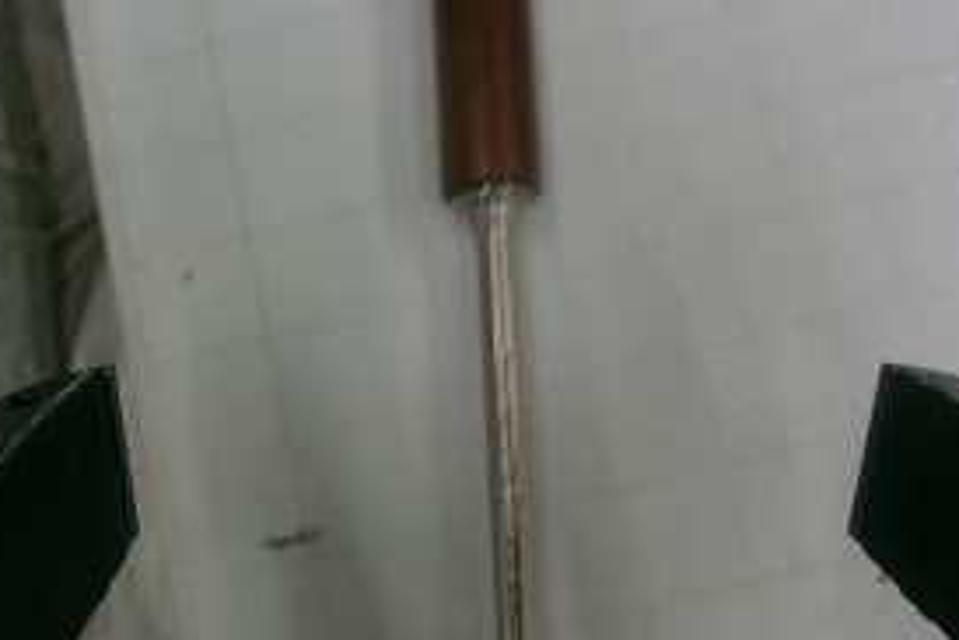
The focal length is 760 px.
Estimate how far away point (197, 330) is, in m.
0.140
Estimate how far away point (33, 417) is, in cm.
7.9
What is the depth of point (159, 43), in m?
0.148
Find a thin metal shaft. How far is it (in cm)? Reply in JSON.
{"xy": [495, 204], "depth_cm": 12.3}
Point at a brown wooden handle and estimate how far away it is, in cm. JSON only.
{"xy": [484, 47], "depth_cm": 12.3}
